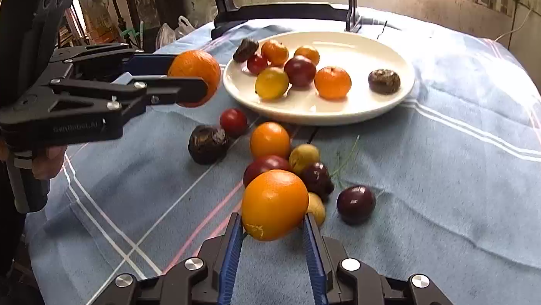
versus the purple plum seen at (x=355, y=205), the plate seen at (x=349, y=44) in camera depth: farther
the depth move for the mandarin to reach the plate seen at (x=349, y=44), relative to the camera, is farther
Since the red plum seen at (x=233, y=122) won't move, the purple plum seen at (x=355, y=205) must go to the left in the image to meet it.
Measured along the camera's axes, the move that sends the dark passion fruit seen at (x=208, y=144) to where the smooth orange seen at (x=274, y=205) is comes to 6.4 cm right, 3.5 cm down and 11.9 cm back.
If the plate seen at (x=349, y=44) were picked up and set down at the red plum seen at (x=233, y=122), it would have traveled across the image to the left.
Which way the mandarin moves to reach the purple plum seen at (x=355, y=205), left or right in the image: right.
